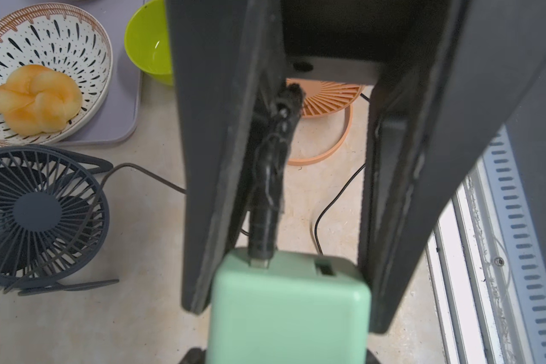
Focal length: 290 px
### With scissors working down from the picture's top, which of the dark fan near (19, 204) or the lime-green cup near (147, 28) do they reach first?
The lime-green cup

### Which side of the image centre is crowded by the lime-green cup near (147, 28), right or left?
Left

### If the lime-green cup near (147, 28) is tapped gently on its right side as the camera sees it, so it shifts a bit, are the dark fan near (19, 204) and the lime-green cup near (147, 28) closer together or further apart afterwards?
Closer together

